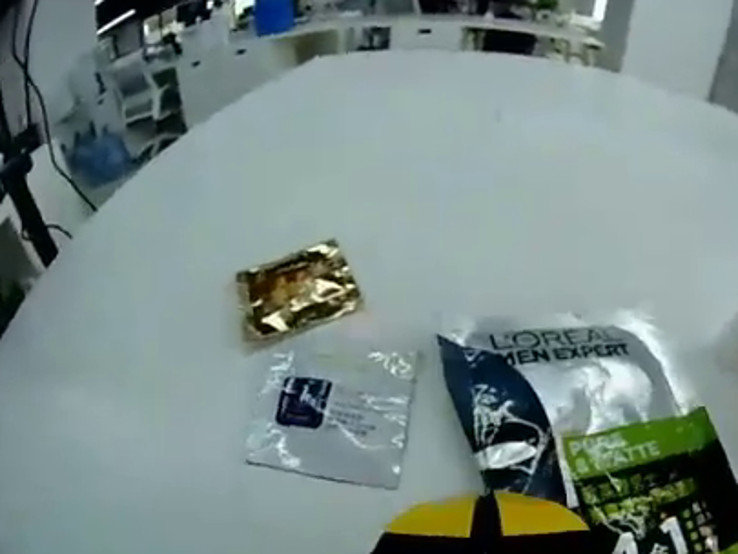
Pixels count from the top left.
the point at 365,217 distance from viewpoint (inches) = 10.1
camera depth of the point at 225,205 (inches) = 11.9
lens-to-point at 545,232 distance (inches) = 8.9
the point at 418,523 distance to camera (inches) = 3.2
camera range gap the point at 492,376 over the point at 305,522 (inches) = 1.2
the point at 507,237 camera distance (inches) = 8.9
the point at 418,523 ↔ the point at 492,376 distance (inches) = 3.2
